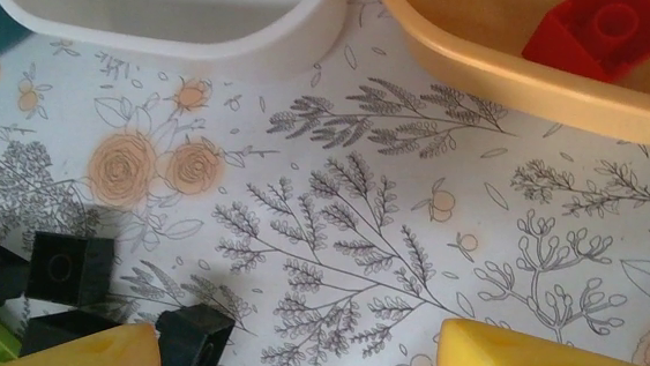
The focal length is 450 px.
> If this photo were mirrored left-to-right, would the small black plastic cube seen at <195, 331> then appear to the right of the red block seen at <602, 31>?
Yes
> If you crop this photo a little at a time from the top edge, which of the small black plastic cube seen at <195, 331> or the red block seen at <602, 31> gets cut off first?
The red block
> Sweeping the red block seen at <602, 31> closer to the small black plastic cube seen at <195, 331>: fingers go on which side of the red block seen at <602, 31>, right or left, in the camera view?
Right
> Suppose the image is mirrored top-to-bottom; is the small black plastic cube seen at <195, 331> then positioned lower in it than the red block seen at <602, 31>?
No
